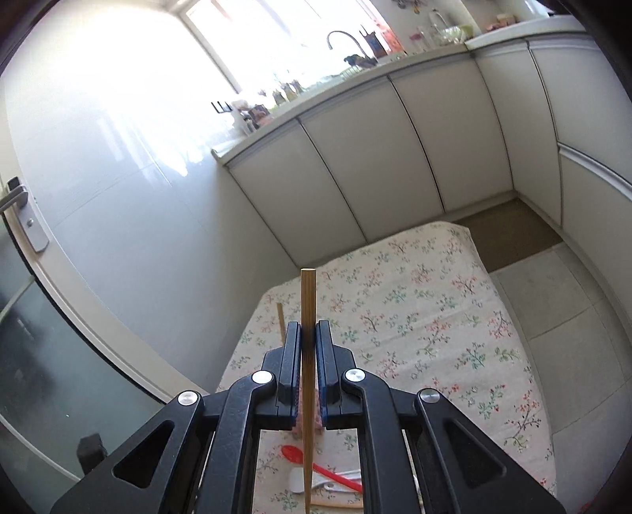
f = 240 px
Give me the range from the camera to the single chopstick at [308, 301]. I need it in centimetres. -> 11.9cm
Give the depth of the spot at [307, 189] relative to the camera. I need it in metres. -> 1.033m
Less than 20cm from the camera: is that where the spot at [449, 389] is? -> no
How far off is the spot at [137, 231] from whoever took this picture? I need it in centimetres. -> 57.0cm
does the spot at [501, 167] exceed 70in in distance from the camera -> no
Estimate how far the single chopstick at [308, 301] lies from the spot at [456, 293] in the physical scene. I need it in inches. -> 15.5in
